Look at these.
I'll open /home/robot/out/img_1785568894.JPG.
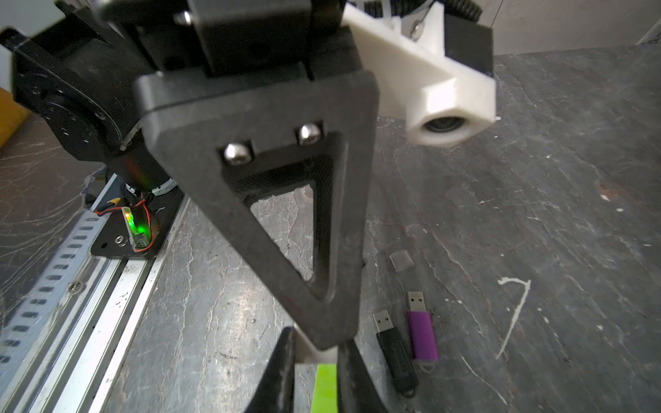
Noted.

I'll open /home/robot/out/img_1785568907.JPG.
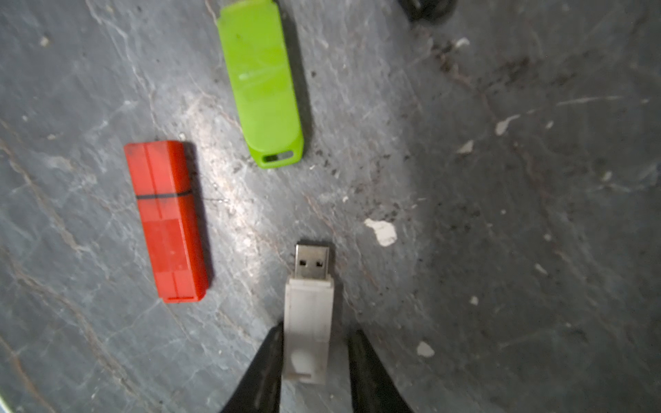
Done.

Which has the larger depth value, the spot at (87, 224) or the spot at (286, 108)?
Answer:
the spot at (87, 224)
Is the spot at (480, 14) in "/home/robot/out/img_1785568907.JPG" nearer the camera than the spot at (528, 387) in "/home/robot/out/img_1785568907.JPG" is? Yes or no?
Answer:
yes
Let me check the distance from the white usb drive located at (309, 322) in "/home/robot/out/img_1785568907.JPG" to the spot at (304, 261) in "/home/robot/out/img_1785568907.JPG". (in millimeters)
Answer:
21 mm
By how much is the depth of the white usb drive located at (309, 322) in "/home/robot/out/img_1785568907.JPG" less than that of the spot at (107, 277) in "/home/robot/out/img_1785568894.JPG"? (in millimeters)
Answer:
145 mm
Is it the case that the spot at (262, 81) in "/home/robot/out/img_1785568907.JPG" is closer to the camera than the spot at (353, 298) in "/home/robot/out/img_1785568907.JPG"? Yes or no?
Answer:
yes
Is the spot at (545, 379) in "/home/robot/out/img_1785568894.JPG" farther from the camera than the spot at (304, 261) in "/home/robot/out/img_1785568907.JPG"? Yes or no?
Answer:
yes
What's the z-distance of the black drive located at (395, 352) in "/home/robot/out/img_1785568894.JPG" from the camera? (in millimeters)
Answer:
169 mm
